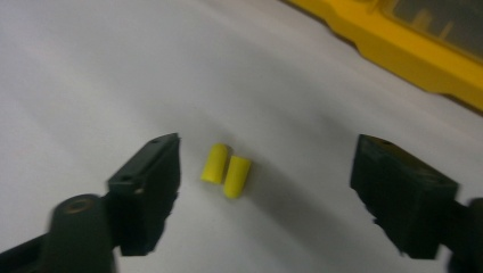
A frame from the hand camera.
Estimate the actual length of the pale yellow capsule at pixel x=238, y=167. roughly 2.3 cm
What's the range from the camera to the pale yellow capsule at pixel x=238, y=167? roughly 14.4 cm
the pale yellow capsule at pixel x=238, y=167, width roughly 1.1 cm
